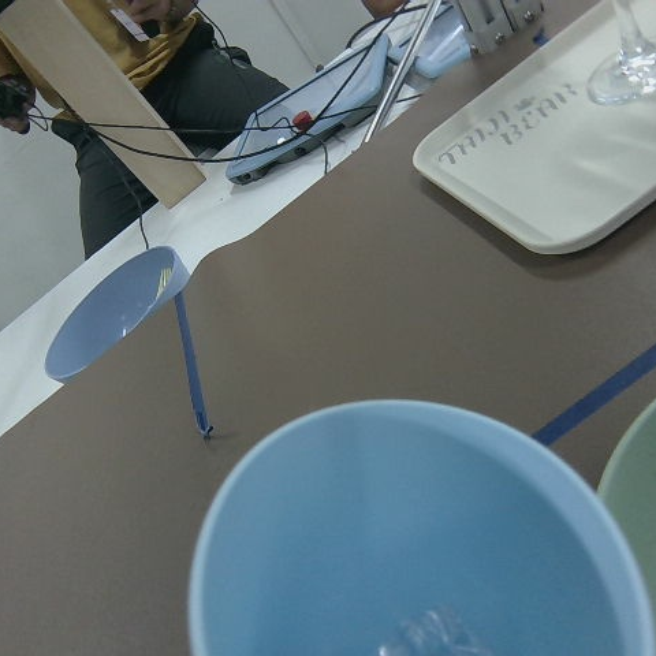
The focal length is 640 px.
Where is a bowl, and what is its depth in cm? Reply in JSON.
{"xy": [384, 526], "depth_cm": 18.5}
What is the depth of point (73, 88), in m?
1.035
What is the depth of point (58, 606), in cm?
40.8
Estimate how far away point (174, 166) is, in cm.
112.8
